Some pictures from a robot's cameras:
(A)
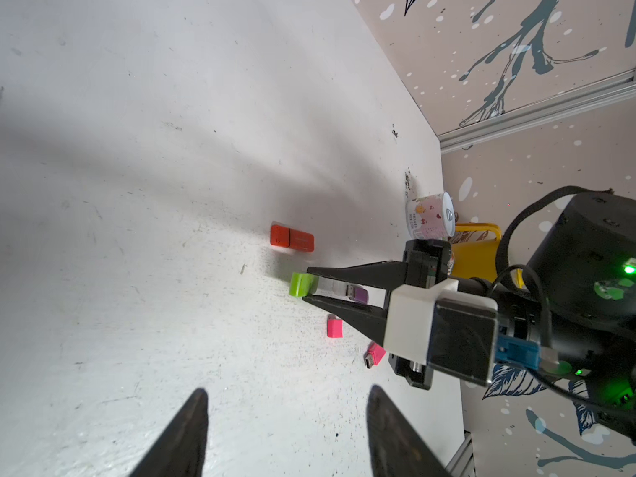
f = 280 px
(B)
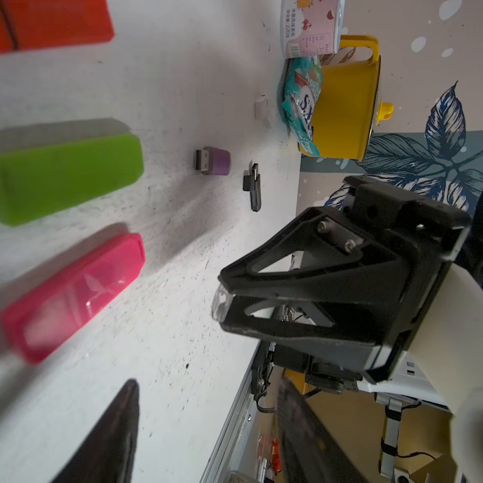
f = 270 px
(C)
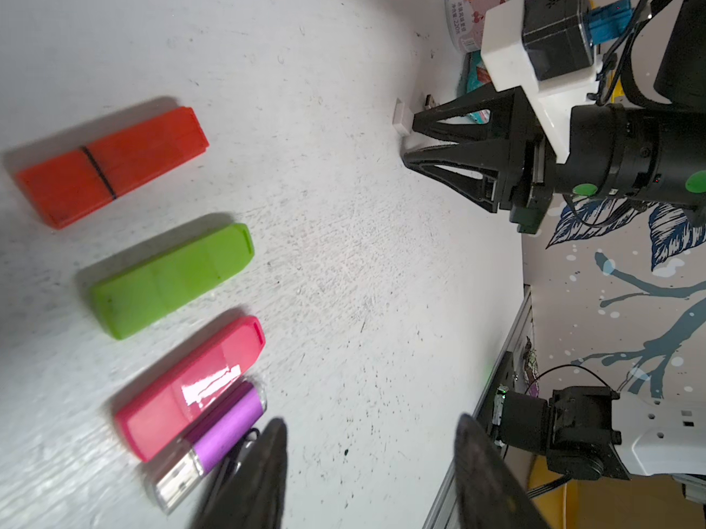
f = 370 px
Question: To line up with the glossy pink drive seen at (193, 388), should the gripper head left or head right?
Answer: left

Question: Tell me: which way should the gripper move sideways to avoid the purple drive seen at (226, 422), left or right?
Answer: right

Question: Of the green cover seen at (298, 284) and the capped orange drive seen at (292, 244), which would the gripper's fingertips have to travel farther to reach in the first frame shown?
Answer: the capped orange drive

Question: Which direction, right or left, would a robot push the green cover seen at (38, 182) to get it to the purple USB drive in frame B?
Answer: right

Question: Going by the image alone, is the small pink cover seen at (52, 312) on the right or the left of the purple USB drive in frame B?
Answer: left

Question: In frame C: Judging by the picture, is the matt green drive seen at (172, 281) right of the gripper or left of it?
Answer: left

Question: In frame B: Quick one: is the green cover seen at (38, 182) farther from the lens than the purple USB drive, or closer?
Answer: closer

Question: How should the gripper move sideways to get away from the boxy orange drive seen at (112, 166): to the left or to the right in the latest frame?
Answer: right

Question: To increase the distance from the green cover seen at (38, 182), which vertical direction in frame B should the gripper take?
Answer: down

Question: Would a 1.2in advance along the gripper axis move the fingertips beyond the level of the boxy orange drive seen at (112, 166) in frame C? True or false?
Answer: false

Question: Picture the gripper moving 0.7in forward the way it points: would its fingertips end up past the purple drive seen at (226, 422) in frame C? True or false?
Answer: false

